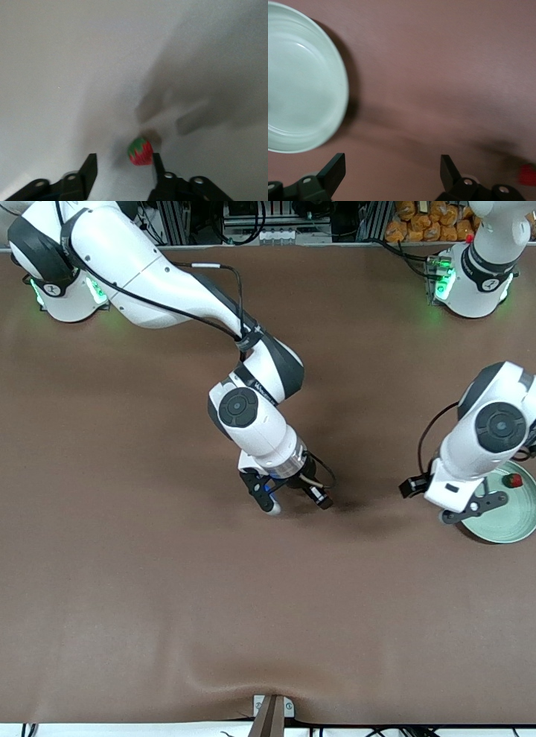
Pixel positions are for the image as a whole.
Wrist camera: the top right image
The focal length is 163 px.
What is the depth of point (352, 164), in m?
0.261
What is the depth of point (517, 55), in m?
0.212
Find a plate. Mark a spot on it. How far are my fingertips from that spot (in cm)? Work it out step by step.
Where the fingertips would meet: at (393, 163), depth ≈ 16.4 cm
Plate: at (302, 84), depth ≈ 23.4 cm
Ahead = object depth - fingertip depth = 23.4 - 16.4 = 7.0 cm
Right of the fingertips ≈ -13.6 cm
Down from the fingertips ≈ -8.9 cm
Straight-line distance = sqrt(ahead^2 + right^2 + down^2) = sqrt(7.0^2 + (-13.6)^2 + (-8.9)^2) = 17.7 cm
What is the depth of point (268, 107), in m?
0.244
